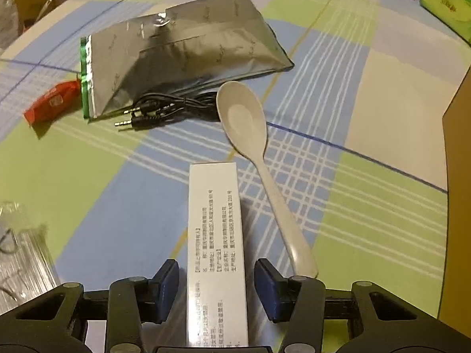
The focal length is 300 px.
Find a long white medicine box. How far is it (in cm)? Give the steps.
Pixel: (215, 237)
Edge pixels: (187, 255), (243, 254)
Span in the image = √((243 − 187)² + (255 − 254)²) = 56 px
Real span ≈ 2.4 cm
Distance = focal length × real span / span in the image = 300 × 2.4 / 56 = 12.9 cm
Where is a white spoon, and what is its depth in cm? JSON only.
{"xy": [245, 121], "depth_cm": 21.7}
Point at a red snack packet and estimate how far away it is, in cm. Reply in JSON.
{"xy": [53, 103], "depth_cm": 23.8}
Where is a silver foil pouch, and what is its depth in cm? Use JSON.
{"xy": [181, 46], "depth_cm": 22.2}
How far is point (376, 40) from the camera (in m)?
0.289
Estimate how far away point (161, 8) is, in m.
0.349
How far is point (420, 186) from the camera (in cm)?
18.7
